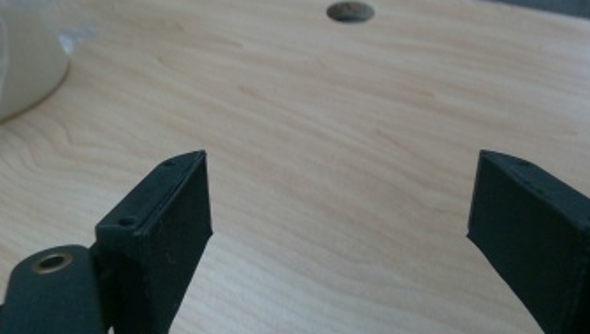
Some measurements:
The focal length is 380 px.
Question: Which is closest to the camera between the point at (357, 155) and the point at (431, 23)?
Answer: It's the point at (357, 155).

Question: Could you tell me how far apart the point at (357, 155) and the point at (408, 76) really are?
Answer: approx 10.2 centimeters

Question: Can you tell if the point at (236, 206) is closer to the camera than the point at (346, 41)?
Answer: Yes

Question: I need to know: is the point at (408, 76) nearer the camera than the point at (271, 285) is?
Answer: No

